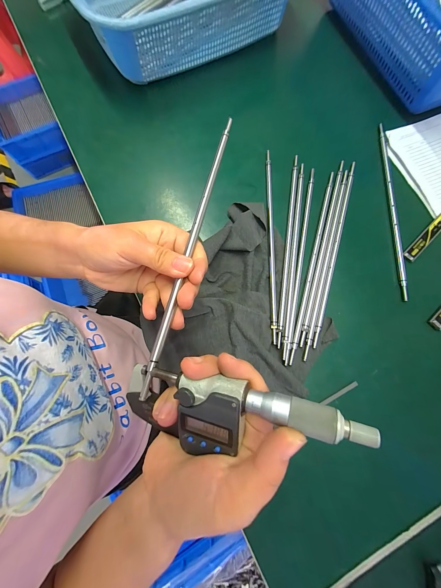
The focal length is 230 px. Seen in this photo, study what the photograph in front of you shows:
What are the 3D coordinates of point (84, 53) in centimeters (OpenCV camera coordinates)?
(-22.4, -39.9, 38.3)

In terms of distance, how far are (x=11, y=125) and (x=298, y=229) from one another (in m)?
1.27

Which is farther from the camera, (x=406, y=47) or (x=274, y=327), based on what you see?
(x=406, y=47)

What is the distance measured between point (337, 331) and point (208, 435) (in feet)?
0.70

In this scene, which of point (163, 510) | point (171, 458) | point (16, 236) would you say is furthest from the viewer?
point (16, 236)

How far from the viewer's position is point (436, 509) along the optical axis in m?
0.25

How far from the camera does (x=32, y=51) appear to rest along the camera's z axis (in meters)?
0.36

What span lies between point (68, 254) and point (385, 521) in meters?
0.41

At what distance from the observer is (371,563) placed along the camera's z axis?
0.778ft

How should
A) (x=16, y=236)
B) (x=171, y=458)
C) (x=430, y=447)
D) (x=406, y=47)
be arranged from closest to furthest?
(x=171, y=458) → (x=16, y=236) → (x=430, y=447) → (x=406, y=47)

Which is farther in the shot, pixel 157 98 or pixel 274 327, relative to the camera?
pixel 157 98

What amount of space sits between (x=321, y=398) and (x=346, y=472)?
3.29 inches

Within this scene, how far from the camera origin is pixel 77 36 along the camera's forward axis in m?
0.38

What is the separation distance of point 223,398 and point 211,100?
44.1 cm

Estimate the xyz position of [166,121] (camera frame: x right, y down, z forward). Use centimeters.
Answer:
(-8.5, -26.9, 36.1)

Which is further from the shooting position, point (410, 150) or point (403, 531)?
point (410, 150)

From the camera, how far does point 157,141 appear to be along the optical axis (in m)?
0.35

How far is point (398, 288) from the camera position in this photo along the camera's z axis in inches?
12.04

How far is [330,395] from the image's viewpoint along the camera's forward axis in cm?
27.3

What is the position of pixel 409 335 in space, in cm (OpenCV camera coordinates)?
(23.6, 5.2, 28.9)

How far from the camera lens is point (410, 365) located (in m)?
0.28

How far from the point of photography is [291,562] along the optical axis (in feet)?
0.78

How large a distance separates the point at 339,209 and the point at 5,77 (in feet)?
4.63
